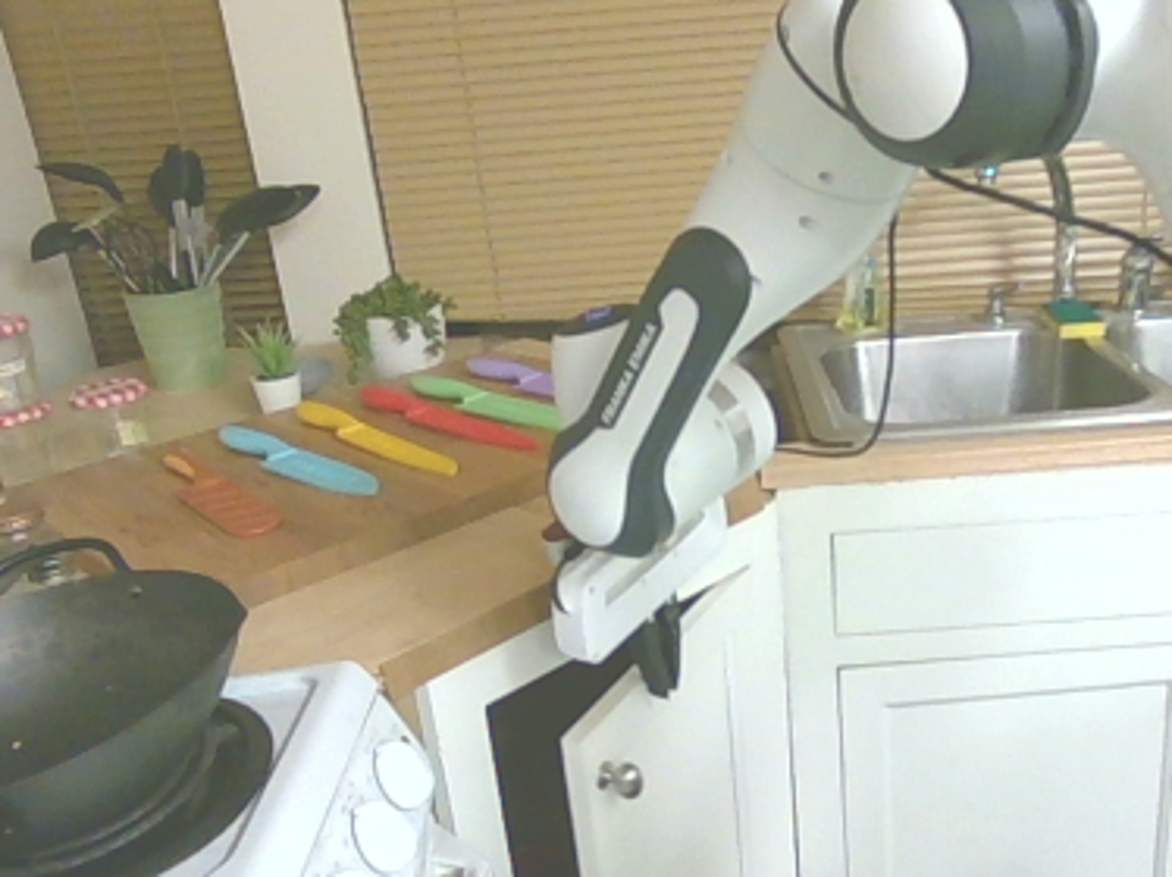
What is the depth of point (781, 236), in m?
0.709
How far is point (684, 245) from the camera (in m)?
0.726
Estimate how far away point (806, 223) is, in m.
0.704
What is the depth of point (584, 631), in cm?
95.8
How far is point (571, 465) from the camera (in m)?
0.825
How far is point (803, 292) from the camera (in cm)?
73.9
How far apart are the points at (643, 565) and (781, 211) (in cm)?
38.9
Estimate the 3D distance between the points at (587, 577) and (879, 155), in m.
0.415
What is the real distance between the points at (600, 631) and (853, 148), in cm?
45.3
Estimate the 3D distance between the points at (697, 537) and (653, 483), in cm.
26.6
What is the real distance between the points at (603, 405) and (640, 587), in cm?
25.1
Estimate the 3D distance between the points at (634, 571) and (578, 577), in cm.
6.4
